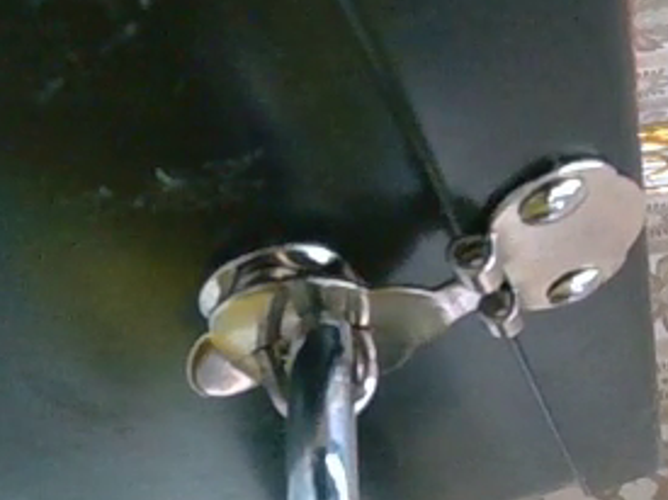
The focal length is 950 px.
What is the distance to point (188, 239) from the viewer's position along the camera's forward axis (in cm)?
8.5

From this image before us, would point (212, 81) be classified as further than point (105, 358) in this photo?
No

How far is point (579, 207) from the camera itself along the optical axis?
0.285 ft

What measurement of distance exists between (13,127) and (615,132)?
49 millimetres

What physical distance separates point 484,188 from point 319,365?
22 mm

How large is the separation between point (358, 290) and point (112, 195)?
23 mm

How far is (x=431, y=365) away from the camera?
4.65 inches

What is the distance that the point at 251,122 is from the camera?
0.074 meters

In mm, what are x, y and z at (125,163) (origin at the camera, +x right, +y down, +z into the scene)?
(-17, -7, 77)

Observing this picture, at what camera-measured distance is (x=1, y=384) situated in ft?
0.342

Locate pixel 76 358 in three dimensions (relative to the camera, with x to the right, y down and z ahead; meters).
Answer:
(-0.028, 0.012, 0.101)

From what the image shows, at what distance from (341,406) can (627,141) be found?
0.034m

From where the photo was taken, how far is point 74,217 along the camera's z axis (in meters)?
0.081

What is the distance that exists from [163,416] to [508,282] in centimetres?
4.8

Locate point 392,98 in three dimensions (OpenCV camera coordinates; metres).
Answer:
(0.005, -0.012, 0.074)

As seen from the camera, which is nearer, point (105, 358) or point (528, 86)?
point (528, 86)

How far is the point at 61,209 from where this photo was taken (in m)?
0.080

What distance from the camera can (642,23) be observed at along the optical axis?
2.219ft

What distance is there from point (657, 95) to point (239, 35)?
0.714m

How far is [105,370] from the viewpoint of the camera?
0.104 m

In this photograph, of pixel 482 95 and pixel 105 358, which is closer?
pixel 482 95
